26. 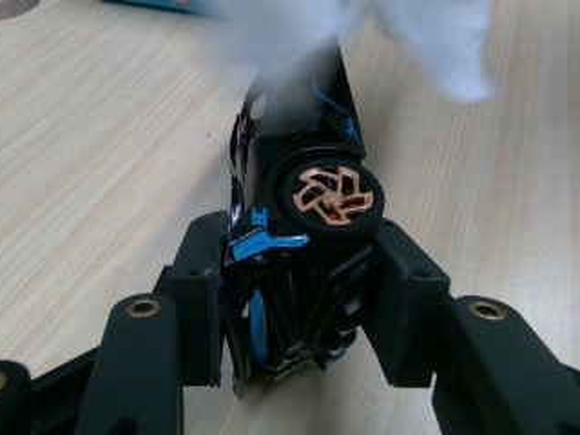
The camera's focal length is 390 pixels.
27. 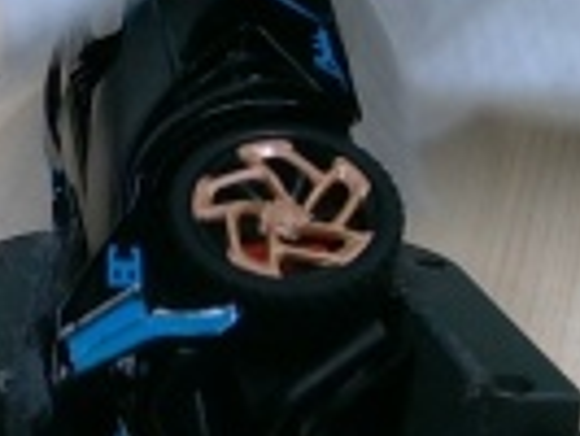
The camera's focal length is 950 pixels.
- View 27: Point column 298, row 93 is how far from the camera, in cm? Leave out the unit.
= 8.8
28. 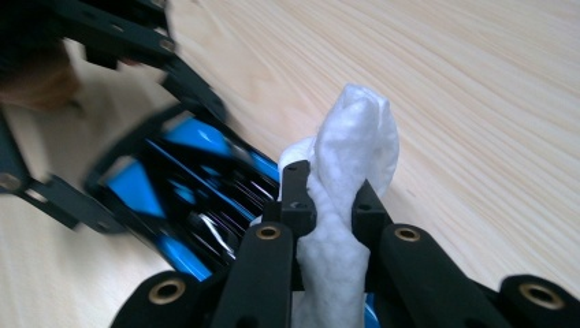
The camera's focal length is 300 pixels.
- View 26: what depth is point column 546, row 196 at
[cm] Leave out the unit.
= 16.6
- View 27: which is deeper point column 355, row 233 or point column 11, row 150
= point column 11, row 150
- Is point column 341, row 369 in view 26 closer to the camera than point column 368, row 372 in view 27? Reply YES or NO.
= NO
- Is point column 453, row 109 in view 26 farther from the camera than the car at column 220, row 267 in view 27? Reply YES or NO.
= YES
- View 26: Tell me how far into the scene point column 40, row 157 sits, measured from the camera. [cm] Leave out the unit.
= 19.1
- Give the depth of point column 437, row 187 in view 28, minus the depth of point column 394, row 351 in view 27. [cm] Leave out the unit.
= 7.4
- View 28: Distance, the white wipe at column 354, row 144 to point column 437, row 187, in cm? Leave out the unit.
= 8.9
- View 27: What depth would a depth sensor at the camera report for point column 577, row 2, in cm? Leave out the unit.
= 16.2
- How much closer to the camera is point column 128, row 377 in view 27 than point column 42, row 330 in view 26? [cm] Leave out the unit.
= 5.9
